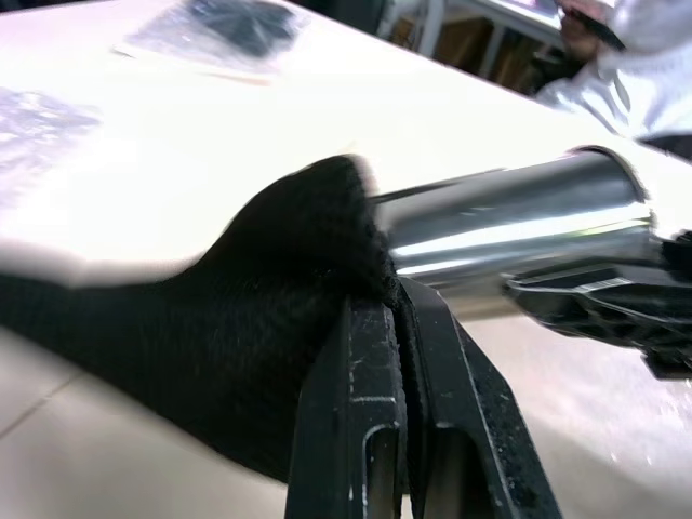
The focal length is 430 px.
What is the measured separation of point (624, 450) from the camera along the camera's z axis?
23.8 cm

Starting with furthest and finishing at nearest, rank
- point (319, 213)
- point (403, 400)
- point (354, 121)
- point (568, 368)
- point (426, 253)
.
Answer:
point (354, 121)
point (568, 368)
point (426, 253)
point (319, 213)
point (403, 400)

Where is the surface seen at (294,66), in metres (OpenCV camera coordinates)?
(-0.066, -0.236, 0.524)

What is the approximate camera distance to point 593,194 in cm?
14.0

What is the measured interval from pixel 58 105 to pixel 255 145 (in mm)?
175

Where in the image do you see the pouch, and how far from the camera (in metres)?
(250, 293), 0.101 metres

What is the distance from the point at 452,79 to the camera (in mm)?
620

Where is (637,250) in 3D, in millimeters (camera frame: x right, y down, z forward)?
(93, -3, 138)

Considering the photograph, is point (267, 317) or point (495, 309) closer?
point (267, 317)

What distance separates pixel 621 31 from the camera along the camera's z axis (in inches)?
36.71

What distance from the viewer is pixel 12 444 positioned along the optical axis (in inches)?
7.24

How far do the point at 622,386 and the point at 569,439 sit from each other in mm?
63

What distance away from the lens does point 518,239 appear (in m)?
0.137

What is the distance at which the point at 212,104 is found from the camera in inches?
16.84

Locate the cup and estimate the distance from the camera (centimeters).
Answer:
(508,227), 13.7 centimeters

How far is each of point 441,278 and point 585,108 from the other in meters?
0.986

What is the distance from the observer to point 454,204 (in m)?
0.134

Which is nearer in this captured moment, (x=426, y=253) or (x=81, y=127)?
(x=426, y=253)
